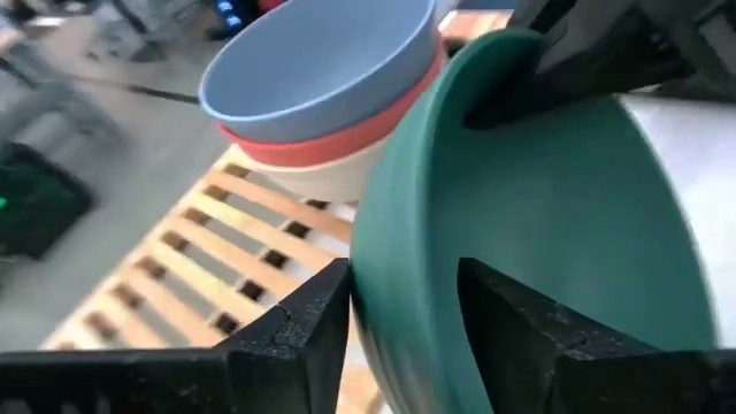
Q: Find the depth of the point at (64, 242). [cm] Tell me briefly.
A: About 219.0 cm.
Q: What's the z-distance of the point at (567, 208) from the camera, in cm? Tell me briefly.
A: Close to 15.9 cm.
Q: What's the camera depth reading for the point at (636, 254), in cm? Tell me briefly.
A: Somewhere near 15.2 cm.
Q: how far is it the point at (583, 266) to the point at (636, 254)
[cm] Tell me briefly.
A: It's about 2.1 cm.
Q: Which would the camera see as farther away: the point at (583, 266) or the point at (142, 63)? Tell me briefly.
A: The point at (142, 63), I'd say.
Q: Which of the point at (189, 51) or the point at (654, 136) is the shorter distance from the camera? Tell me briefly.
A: Pretty sure it's the point at (654, 136).
